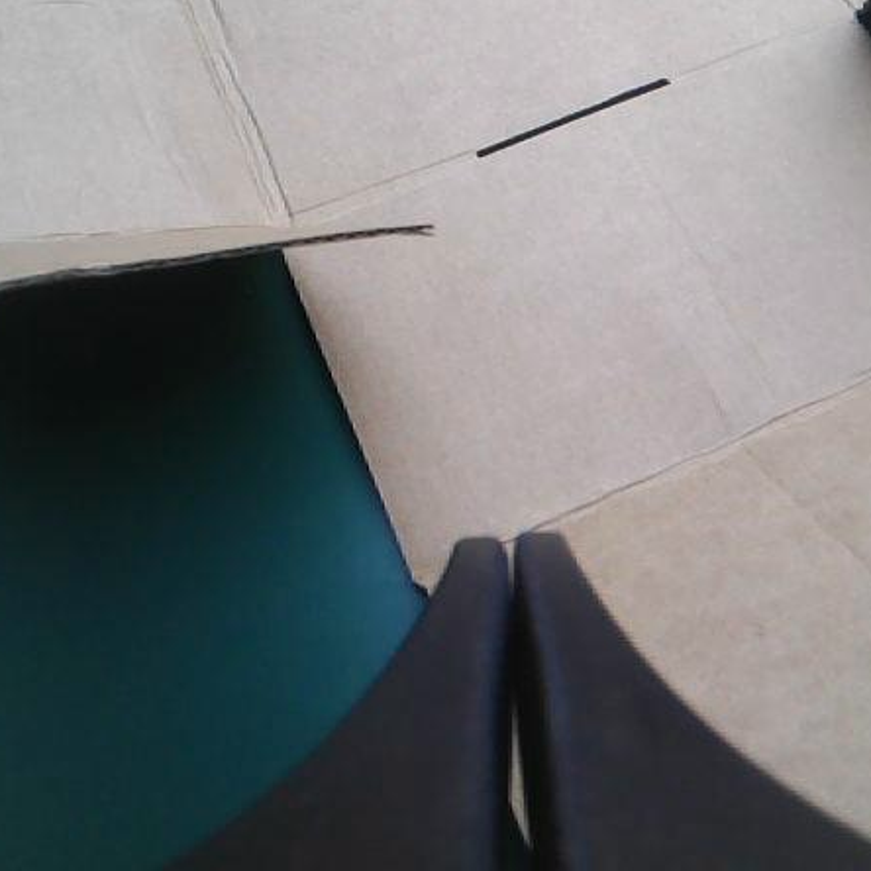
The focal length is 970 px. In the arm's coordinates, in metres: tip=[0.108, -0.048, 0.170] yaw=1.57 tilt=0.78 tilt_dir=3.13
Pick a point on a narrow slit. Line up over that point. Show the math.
Narrow slit: pixel (571, 116)
Going straight down, the gripper lands at: (509, 683)
Offset right in the image ≈ 0.021 m
Offset up in the image ≈ 0.148 m
Image right, in the arm's axes = (cos(yaw), sin(yaw)) = (cos(1.57), sin(1.57)) = (0.001, 1.000)
Image up, in the arm's axes = (-sin(yaw), cos(yaw)) = (-1.000, 0.001)
Move = offset right × image right + offset up × image up = 0.021 × (0.001, 1.000) + 0.148 × (-1.000, 0.001) = (-0.148, 0.021) m
Goal = tip + move = (0.108, -0.048) + (-0.148, 0.021) = (-0.040, -0.027) m
Length of the move = √((-0.148)² + 0.021²) = 0.149 m
Already lined up (within 0.02 m)? 0.149 ≥ 0.02, so no
